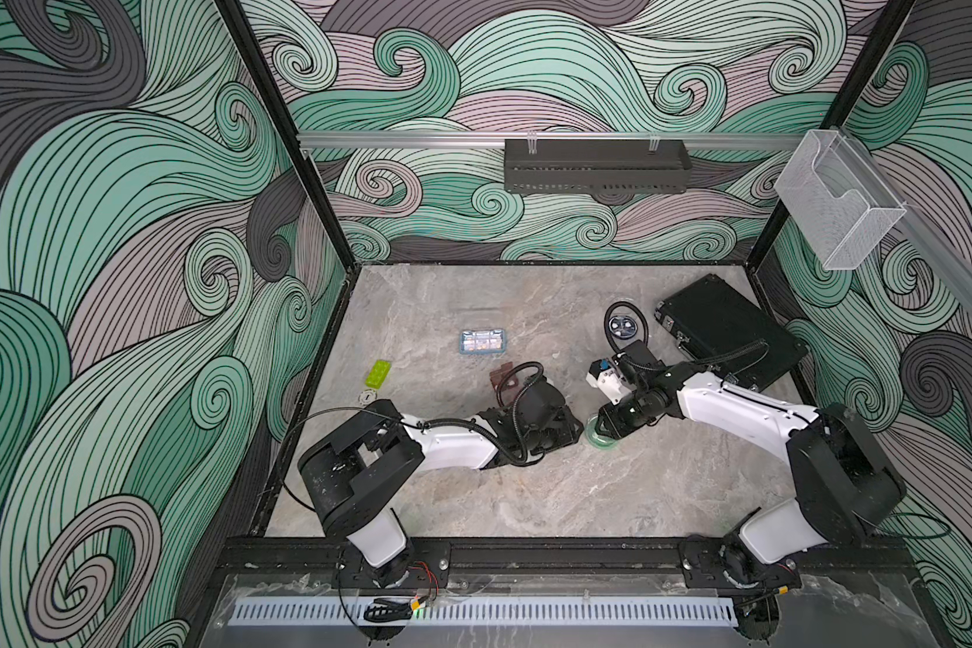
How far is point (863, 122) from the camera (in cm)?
87.1
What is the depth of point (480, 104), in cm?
93.4
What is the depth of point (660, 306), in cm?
106.7
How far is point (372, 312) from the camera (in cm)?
112.7
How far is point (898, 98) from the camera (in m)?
0.79
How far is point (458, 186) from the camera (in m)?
1.10
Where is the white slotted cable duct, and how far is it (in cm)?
(678, 611), 71.0 cm
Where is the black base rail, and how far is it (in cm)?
(234, 557), 76.7 cm
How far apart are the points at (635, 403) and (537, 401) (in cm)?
19.4
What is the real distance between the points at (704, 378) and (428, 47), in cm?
79.7
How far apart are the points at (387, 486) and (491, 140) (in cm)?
76.1
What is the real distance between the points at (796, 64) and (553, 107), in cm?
49.7
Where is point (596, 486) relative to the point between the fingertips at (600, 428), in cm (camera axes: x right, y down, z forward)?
-1.3, 10.6, -3.2
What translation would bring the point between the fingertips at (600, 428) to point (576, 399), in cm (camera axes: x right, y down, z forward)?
-4.0, -3.5, 10.6
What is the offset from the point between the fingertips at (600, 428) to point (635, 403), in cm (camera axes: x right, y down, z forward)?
4.5, -8.0, -11.3
